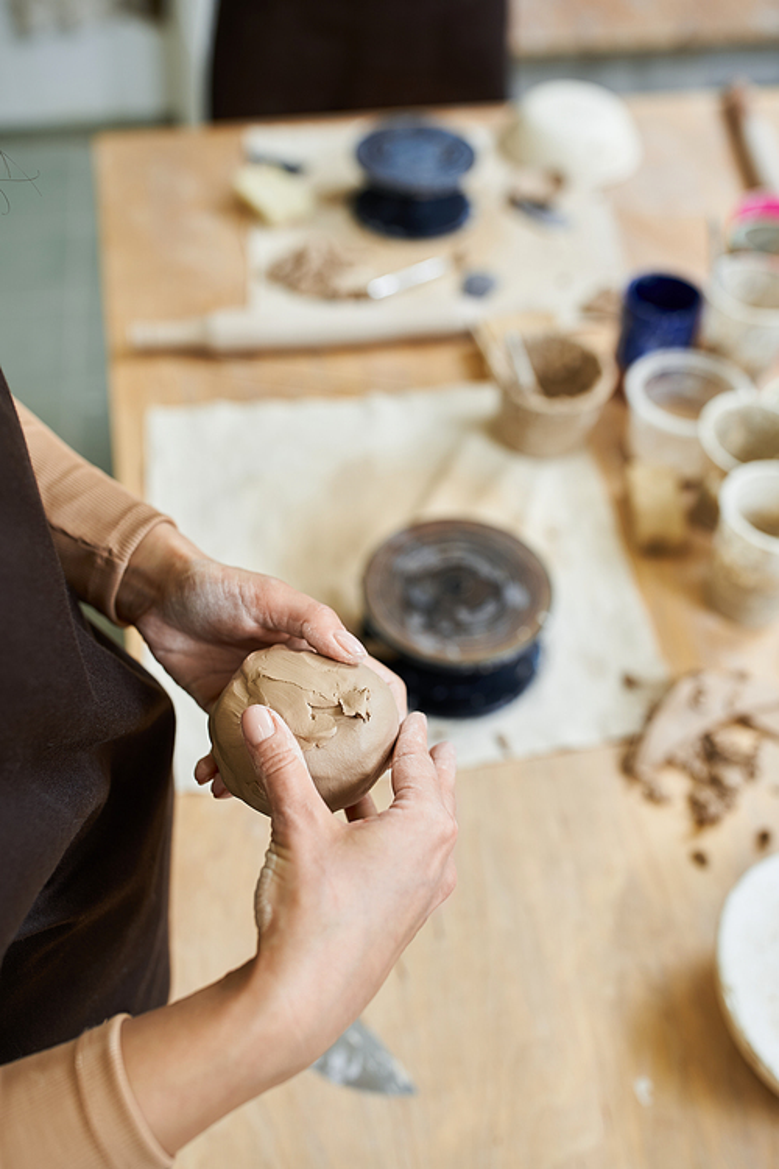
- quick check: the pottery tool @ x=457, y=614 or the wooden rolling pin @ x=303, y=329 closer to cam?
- The pottery tool
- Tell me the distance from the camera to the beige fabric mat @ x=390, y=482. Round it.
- 49 inches
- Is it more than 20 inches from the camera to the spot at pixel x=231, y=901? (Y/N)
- Y
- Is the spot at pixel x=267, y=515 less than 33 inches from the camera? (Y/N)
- N
